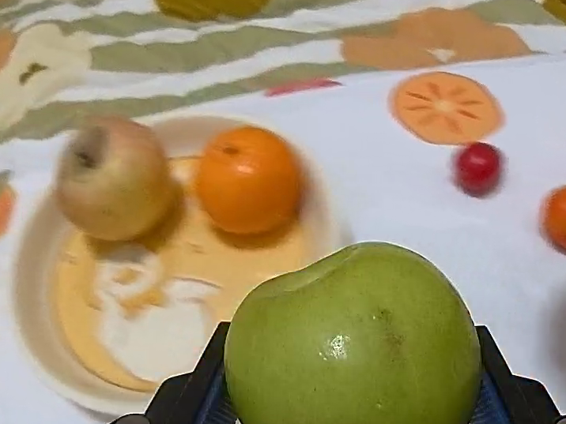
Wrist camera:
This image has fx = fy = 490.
Keeping the pale red-yellow apple at x=113, y=185 where it is, which way must the orange at x=249, y=170 be moved to reach it, right or left?
Answer: Left
Is the pale red-yellow apple at x=113, y=185 sitting left or right of the green apple at x=355, y=353 in the photo?
Answer: Left
In the image, is the pale red-yellow apple at x=113, y=185 up or down from the green apple at x=355, y=353?
Answer: Up
